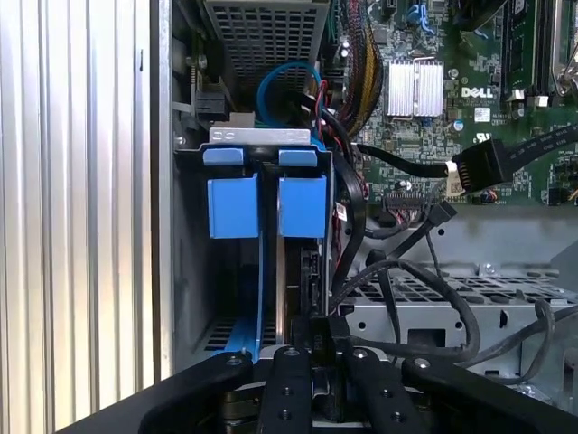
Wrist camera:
From where this photo was taken, how far away is the point at 342,61, in centimetres? Round it. Answer: 28 cm
Q: distance between the point at 530,246 and the point at 498,103, in centimetres? Round it. Answer: 13 cm
Can you tell how much farther the camera is from the point at 9,78 than from the point at 193,400, in centimetres? Round it. Answer: 21 cm
As seen in the photo, which lies farther from the camera: the point at 308,157 or the point at 498,103? Answer: the point at 498,103
What's the distance from my viewpoint to the point at 85,15, in centimetres? Round it. Answer: 30 cm
How far is the point at 530,246 from where the picture was taken, in centimetres? Round it. Answer: 31 cm
The point at 193,400 is how far from the point at 308,157, in centimetres? Round it. Answer: 10 cm
